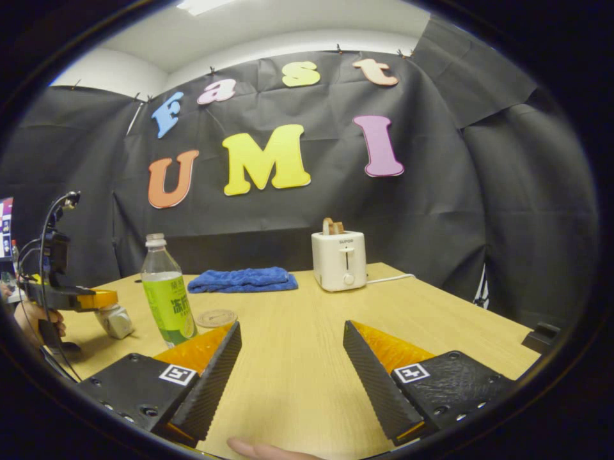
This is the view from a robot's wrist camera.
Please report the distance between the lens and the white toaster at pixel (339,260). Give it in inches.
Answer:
It's about 19.1 inches away.
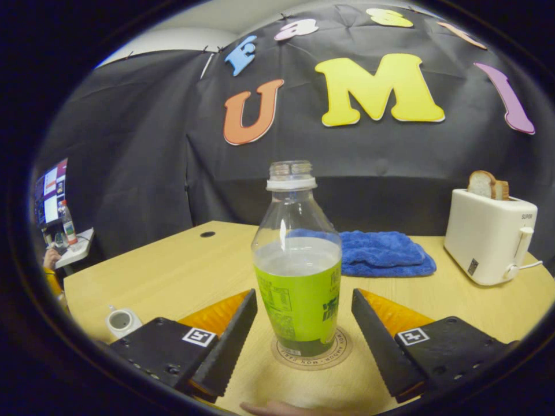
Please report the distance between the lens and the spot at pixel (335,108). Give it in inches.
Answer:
It's about 18.2 inches away.
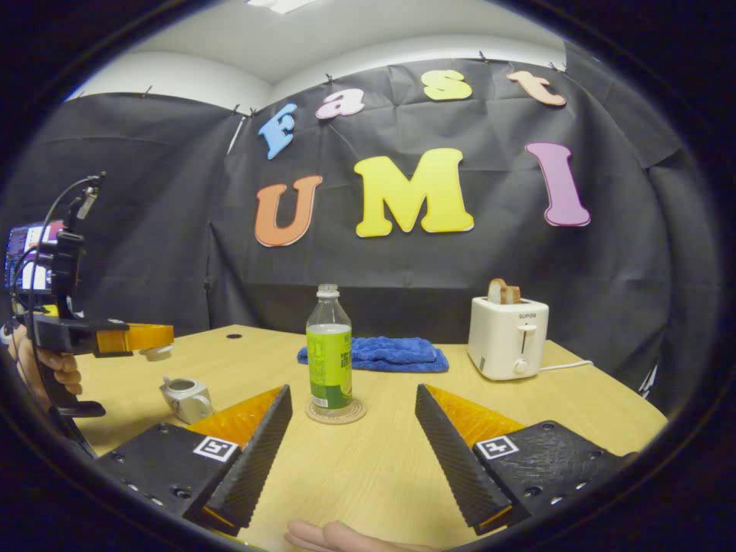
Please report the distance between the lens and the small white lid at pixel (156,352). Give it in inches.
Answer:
It's about 7.7 inches away.
